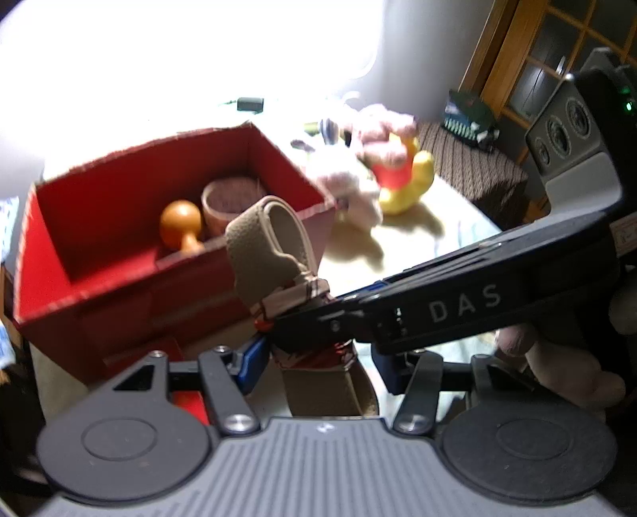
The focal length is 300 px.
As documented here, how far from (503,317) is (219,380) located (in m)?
0.083

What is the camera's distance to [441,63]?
0.987 meters

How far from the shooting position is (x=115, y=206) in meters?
0.292

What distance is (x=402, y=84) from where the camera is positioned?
3.190 ft

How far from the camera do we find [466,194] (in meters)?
0.858

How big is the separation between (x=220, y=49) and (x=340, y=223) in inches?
20.11

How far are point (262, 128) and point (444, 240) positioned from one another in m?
0.317

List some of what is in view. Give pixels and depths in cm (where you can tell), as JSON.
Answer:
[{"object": "table", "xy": [430, 238], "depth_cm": 45.7}, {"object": "tape roll", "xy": [231, 199], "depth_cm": 38.0}, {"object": "box", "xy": [119, 278]}, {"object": "wooden knob", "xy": [180, 224], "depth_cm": 30.9}]

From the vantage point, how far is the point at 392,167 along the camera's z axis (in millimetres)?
418

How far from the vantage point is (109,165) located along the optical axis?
0.254 meters

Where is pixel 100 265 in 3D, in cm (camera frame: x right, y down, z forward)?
(-28.1, -1.4, 29.9)

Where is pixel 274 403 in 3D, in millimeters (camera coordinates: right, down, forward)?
(-53, 119, 269)

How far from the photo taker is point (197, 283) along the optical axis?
0.222m

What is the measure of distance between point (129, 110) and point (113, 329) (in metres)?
0.549

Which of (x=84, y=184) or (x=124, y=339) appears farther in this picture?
(x=84, y=184)

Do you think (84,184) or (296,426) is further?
(84,184)

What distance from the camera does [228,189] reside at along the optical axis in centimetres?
36.7

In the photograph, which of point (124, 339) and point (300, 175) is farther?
point (300, 175)
